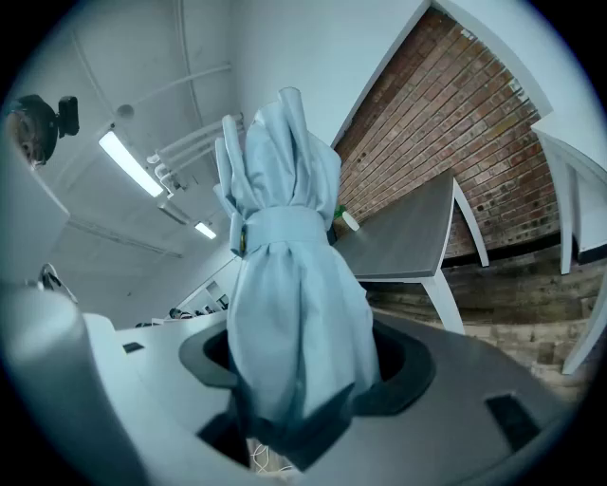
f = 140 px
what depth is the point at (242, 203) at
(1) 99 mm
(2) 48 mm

(1)

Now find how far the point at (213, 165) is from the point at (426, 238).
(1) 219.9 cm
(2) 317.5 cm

(2)

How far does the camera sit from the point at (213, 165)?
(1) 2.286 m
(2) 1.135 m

(1)

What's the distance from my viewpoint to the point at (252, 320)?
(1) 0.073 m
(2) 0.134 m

(1)

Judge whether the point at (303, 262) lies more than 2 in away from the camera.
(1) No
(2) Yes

(2)

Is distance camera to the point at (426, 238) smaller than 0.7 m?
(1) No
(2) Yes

(2)

